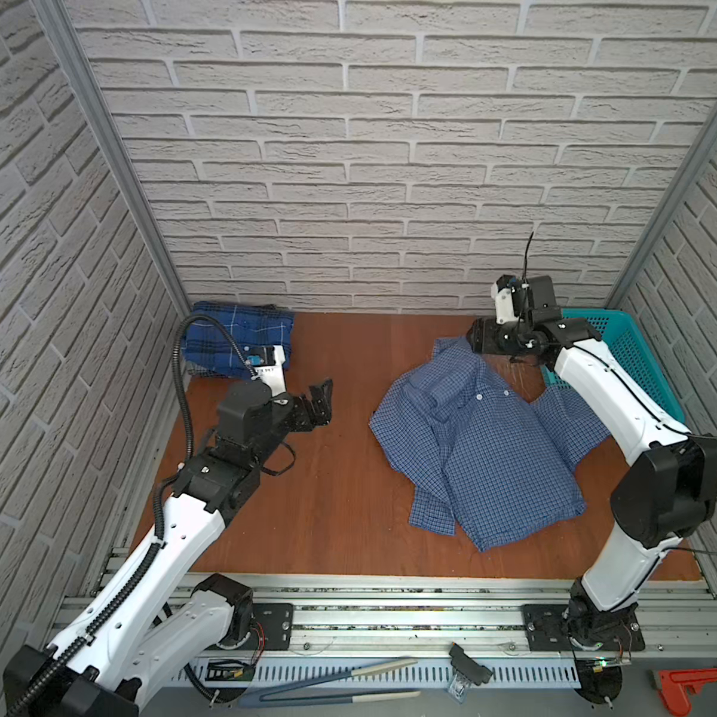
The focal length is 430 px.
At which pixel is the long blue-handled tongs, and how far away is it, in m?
(259, 699), 0.677 m
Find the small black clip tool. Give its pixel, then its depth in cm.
(466, 670), 70.7 cm
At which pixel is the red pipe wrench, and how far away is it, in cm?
(674, 685), 69.3 cm
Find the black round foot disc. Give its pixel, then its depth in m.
(600, 686), 0.714 m
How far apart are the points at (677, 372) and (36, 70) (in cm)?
135.6
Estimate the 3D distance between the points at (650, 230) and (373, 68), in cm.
73.5
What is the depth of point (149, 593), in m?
0.434
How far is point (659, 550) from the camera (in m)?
0.540
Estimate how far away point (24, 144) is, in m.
0.674
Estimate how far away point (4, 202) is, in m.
0.632
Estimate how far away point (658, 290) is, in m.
1.057
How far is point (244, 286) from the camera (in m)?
1.197
